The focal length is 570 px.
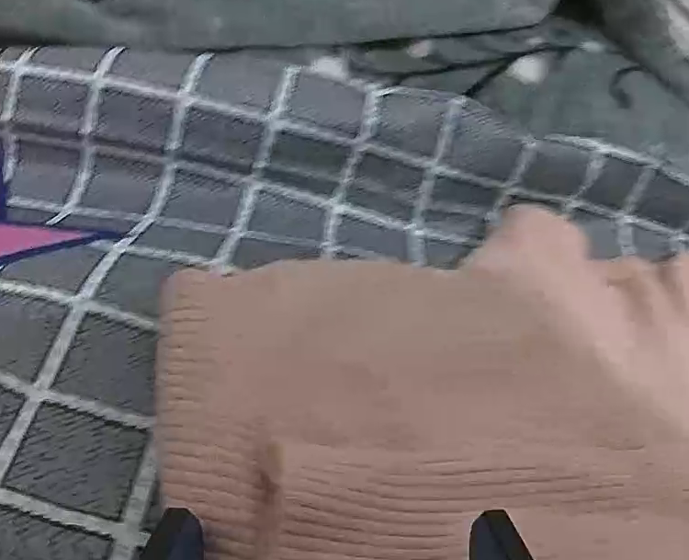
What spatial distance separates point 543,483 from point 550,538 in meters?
0.01

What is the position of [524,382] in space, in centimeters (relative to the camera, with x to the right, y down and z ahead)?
(5.9, 3.2, 17.8)

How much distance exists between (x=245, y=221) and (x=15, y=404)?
0.475 ft

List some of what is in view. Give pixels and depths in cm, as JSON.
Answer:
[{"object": "pink ribbed knit garment", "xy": [528, 439], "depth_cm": 14.8}]

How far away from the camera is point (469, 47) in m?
0.30

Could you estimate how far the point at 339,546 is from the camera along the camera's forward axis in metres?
0.11

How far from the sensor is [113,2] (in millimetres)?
259

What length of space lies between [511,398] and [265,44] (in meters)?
0.22

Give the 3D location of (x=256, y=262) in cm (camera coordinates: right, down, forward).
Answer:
(-3.6, -0.8, 23.2)

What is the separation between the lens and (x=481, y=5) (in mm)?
296

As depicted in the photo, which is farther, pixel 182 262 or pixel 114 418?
pixel 182 262

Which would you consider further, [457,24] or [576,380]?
[457,24]

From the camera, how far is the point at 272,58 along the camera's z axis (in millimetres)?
282

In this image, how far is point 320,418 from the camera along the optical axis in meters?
0.13

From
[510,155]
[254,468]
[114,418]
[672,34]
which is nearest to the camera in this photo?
[254,468]

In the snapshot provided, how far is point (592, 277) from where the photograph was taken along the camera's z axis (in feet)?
0.81

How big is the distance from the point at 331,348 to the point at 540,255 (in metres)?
0.12

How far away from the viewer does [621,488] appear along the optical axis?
13.6 cm
